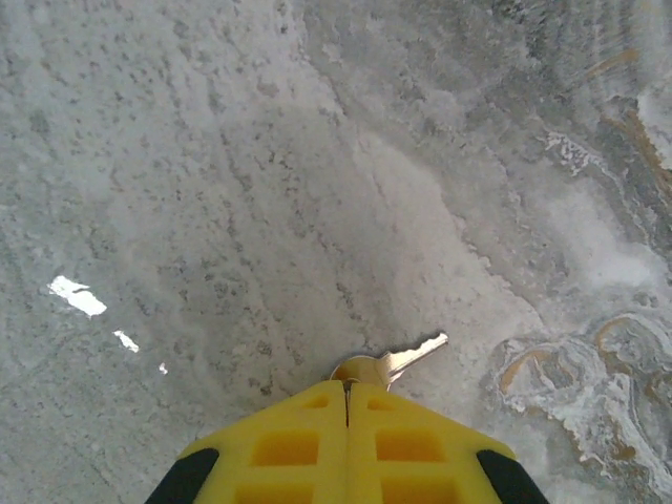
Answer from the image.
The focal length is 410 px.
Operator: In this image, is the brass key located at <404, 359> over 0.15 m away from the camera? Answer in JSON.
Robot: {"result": false}
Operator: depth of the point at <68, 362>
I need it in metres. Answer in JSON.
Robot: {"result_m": 0.09}
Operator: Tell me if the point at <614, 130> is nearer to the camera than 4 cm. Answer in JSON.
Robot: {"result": false}
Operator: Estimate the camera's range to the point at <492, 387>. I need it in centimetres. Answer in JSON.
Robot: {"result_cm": 10}
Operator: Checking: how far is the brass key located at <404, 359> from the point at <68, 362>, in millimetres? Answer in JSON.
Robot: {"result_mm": 74}
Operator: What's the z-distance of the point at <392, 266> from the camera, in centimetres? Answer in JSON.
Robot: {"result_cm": 9}
